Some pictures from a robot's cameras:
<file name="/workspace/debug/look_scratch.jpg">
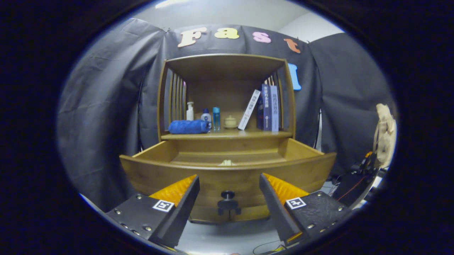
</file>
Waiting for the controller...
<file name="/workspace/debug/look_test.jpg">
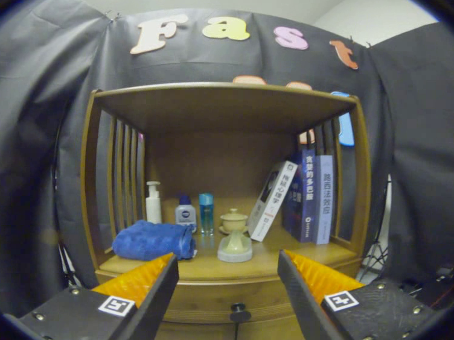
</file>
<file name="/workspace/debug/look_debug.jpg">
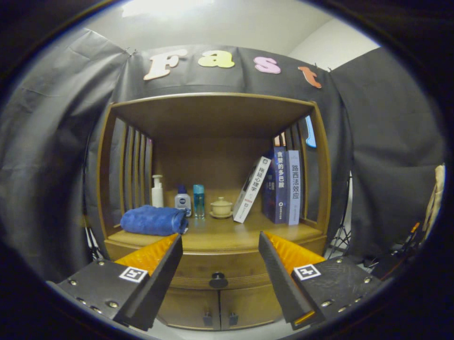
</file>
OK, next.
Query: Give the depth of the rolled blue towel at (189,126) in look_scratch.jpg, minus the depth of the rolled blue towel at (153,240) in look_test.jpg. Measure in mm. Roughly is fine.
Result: 107
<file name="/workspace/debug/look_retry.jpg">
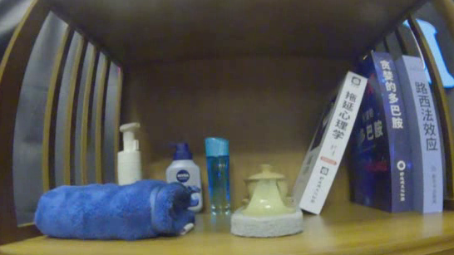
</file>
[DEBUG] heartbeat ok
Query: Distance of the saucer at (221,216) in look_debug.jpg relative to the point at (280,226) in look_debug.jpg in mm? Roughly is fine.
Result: 210
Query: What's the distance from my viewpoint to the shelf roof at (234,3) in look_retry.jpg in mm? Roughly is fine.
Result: 396
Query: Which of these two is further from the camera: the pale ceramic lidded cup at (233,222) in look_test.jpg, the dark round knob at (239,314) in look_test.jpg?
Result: pale ceramic lidded cup
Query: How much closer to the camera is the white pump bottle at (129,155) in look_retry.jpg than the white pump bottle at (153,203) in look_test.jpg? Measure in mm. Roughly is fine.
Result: 86
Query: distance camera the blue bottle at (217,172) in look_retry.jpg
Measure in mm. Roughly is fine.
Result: 455
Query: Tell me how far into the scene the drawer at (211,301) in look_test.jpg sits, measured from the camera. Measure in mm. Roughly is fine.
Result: 275
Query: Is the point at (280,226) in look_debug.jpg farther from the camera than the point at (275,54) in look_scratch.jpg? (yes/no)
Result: no
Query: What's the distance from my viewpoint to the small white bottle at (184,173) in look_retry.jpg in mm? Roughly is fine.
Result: 465
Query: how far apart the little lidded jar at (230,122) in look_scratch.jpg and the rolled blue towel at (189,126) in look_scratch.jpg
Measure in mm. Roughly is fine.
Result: 259
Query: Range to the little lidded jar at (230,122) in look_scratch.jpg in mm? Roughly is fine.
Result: 651
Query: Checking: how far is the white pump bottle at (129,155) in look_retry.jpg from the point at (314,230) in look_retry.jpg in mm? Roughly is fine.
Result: 351
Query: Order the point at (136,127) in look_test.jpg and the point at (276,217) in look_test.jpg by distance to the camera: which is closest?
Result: point at (136,127) in look_test.jpg
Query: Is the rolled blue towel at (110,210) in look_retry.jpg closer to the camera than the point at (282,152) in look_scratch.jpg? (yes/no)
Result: yes
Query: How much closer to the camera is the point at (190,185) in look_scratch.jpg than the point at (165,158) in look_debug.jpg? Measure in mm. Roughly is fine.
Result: 529
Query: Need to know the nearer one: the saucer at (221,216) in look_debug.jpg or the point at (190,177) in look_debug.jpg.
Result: saucer at (221,216) in look_debug.jpg
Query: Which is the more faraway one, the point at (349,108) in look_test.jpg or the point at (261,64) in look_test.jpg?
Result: point at (261,64) in look_test.jpg
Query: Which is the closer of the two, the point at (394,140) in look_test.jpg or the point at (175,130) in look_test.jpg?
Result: point at (175,130) in look_test.jpg
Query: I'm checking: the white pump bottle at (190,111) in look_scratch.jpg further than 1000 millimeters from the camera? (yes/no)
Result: no
